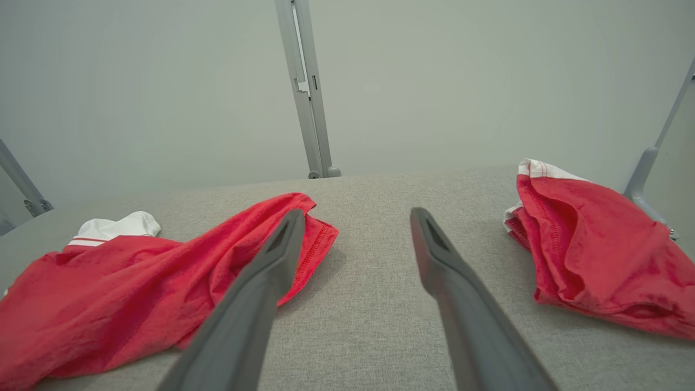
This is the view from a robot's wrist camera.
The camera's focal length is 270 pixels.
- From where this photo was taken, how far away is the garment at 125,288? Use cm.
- Estimated at 22.7 cm.
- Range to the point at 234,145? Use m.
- About 0.792 m from the camera.
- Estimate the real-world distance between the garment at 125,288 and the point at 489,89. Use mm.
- Around 808 mm, point to point.
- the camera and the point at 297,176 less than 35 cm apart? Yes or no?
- no
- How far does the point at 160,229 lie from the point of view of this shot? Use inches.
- Somewhere near 15.4 in.
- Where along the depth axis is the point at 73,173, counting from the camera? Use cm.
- That's 85.7 cm.
